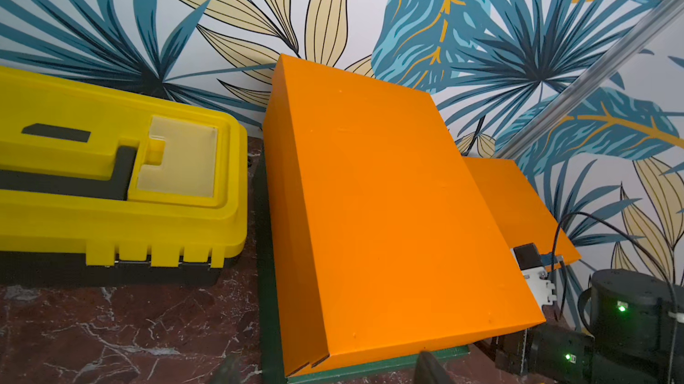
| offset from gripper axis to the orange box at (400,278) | Right: 0.066 m, down: 0.105 m. |
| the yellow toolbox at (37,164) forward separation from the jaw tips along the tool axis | 0.197 m. |
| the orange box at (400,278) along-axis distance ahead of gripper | 0.154 m. |
